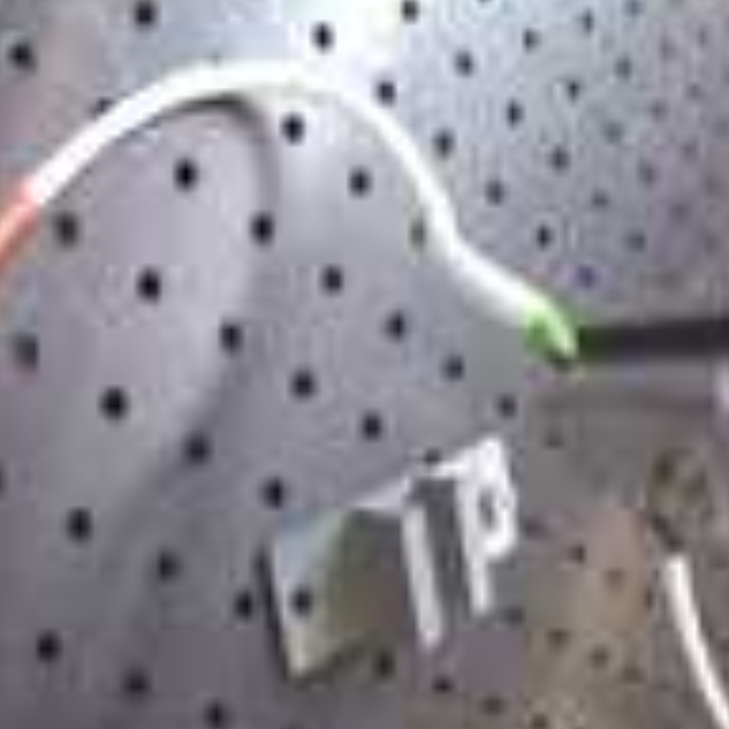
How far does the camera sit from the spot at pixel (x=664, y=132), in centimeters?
The camera is 32.7cm from the spot at pixel (x=664, y=132).
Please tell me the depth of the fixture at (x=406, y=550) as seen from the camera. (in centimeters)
Its depth is about 21.3cm.
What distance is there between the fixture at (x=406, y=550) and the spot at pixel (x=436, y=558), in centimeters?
Roughly 2.9cm in a straight line.
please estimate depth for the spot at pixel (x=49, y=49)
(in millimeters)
Estimated at 188mm.
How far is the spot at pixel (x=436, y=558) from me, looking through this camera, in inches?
The depth is 9.4in.
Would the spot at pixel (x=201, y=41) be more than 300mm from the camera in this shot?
no
